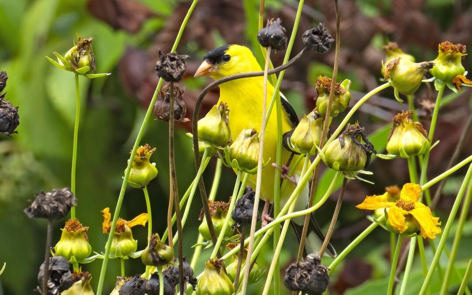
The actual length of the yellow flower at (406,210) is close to 41 mm.
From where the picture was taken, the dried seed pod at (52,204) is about 410 mm away.
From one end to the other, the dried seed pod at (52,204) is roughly 25 mm.
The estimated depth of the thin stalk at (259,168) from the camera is 454 mm.
